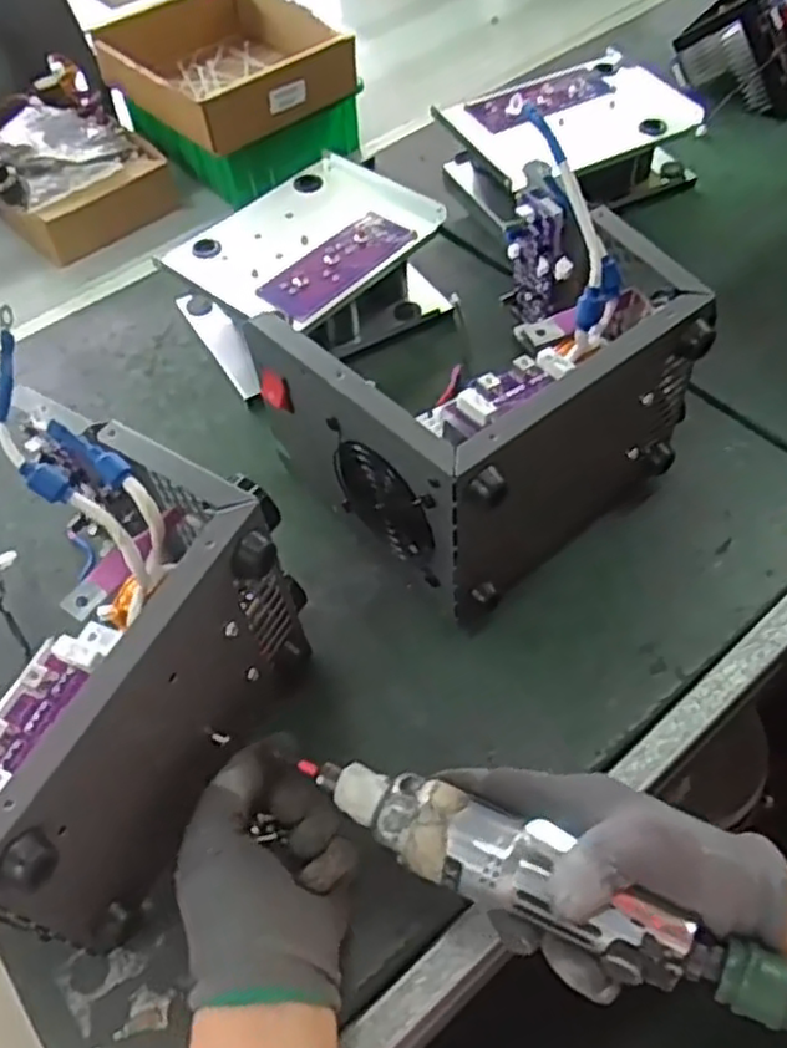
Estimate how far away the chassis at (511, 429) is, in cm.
54.9
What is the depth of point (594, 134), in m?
0.746
